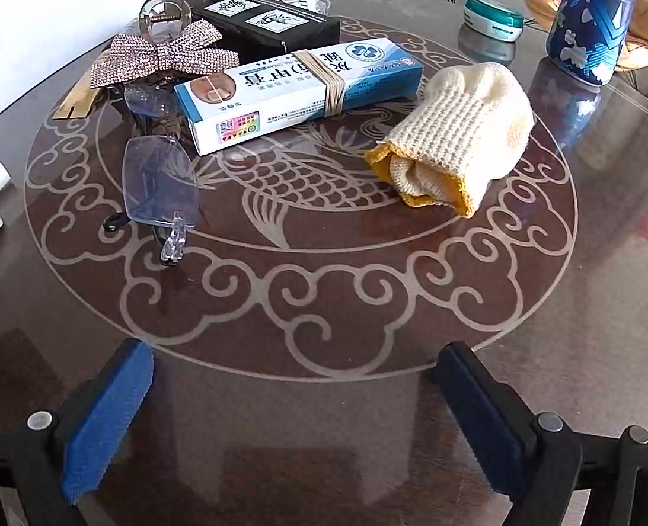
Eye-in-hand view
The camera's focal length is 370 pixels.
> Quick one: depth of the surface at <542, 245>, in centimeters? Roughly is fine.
Maybe 15 centimeters.
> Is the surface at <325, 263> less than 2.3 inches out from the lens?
no
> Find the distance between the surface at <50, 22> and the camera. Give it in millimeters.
The camera is 199 millimeters from the surface at <50, 22>.
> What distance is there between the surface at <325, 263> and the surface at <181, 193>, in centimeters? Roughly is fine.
approx 6 centimeters
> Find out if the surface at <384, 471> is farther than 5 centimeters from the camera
yes
